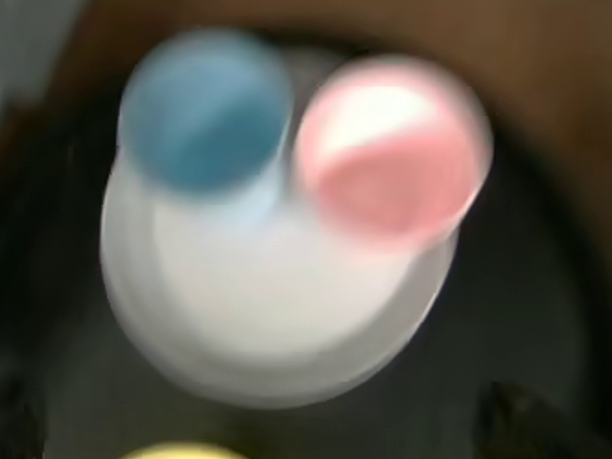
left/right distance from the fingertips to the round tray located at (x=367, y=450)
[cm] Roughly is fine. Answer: right 6 cm
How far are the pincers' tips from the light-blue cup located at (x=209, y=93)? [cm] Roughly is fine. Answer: approx. 21 cm
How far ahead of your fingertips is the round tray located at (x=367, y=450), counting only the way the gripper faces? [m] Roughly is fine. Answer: approx. 0.14 m
